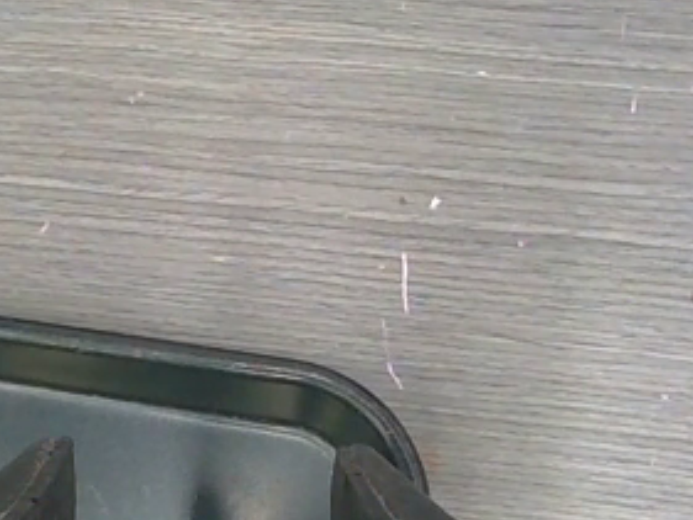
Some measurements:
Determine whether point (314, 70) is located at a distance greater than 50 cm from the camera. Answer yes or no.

No

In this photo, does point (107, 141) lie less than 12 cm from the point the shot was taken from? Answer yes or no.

No

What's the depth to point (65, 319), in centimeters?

27.1 cm

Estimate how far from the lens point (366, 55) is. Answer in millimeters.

294 mm

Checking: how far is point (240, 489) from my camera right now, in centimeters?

25.8 cm

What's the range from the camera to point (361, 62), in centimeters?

29.4 cm

